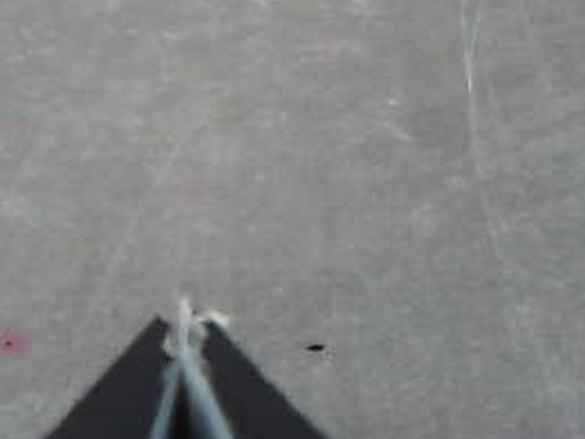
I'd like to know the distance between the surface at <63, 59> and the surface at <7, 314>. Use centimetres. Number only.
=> 15.7
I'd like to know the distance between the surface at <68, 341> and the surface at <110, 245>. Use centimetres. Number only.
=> 4.5
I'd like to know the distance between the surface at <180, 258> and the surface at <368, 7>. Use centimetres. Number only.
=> 20.1
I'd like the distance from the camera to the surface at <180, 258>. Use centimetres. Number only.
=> 32.2
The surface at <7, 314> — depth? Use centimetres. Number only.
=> 29.6
